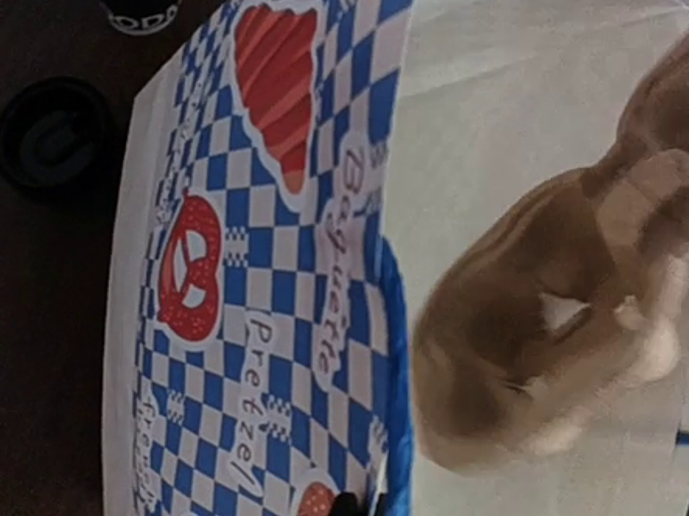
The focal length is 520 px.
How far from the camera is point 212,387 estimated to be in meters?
0.16

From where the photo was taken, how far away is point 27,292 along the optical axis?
0.32m

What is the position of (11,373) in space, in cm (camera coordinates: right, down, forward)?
(-23.4, 8.2, 31.1)

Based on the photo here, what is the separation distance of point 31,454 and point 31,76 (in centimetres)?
28.2

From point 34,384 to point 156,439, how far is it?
186mm

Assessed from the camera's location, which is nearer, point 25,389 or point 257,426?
point 257,426

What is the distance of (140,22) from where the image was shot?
35.1 cm

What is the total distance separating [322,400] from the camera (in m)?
0.12

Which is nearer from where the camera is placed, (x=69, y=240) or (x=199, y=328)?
(x=199, y=328)

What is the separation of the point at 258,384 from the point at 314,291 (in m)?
0.04

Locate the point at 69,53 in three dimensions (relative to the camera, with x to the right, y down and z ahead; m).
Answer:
(-0.219, -0.160, 0.353)

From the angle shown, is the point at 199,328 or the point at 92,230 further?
the point at 92,230

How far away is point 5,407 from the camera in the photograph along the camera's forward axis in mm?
306

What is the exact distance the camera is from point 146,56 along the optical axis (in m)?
0.37

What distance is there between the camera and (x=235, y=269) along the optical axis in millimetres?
158

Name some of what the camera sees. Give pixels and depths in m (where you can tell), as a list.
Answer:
- blue handle (395, 479)
- loose black lid (55, 137): 0.326 m

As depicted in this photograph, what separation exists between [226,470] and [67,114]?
292mm

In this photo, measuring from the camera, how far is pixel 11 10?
1.123ft
